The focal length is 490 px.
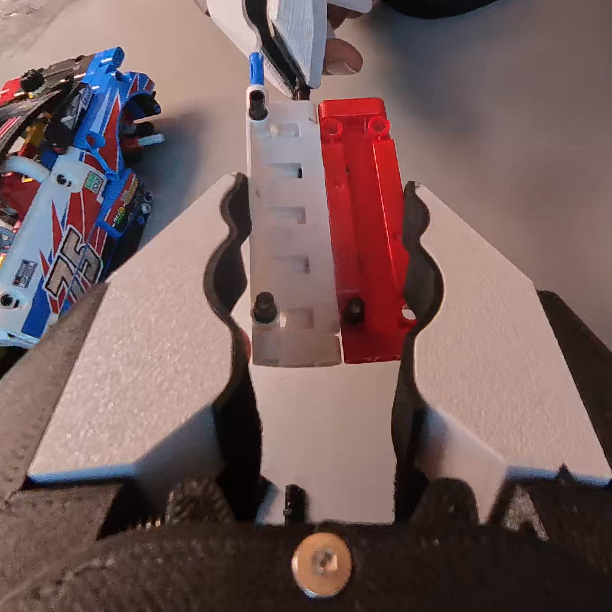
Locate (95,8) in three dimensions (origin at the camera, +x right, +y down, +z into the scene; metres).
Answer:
(-0.197, -0.280, 0.424)

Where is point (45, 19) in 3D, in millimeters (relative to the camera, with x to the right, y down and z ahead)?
(-258, -287, 454)

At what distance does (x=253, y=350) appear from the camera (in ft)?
0.450

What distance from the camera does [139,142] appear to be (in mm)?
273

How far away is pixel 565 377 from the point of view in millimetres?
76

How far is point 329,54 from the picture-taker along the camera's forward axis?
200 millimetres

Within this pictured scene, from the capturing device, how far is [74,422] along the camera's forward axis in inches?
2.87

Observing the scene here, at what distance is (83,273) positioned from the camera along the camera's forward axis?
0.237m

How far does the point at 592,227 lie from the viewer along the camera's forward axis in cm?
17.4

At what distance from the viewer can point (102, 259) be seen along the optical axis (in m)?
0.248
